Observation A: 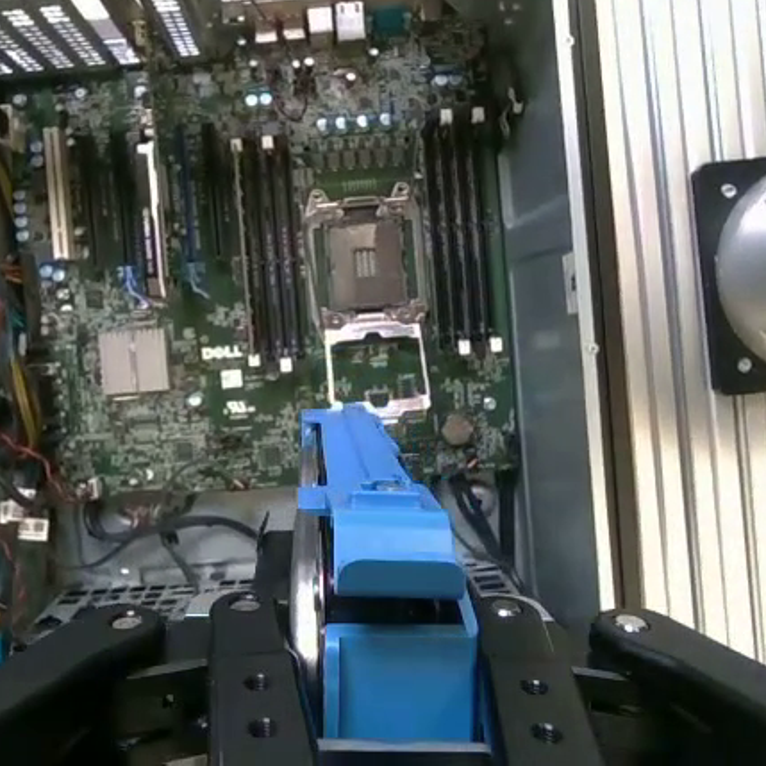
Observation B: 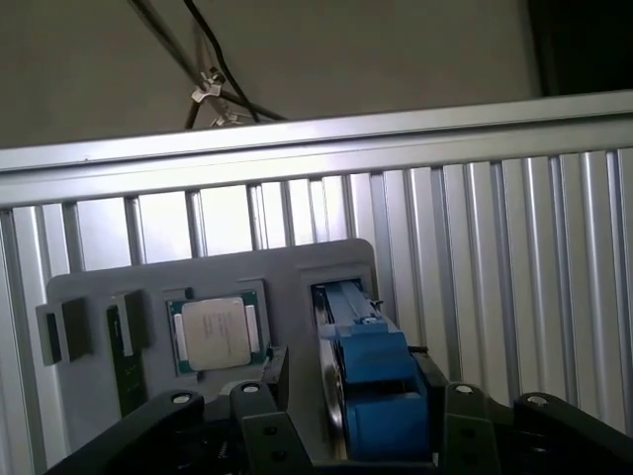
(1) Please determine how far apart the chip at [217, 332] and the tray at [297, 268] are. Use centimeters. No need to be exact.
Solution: Approximately 6 cm.
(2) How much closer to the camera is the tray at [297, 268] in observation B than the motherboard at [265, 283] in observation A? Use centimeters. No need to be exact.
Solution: 22 cm.
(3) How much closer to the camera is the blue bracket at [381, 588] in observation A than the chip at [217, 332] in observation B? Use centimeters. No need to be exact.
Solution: 13 cm.
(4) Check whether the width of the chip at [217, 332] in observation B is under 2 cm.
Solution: Nope.
